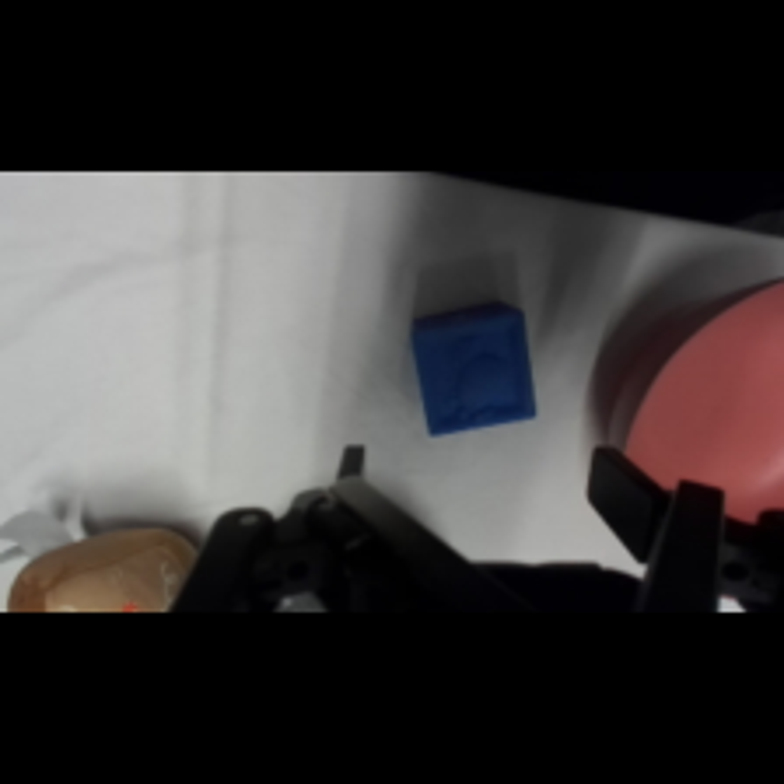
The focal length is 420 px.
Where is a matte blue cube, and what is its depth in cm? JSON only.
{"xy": [474, 365], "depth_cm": 21.2}
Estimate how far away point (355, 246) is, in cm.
24.4
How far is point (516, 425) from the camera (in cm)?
27.0
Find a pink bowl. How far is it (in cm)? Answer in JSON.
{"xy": [715, 418], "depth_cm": 26.1}
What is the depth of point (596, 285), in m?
0.24
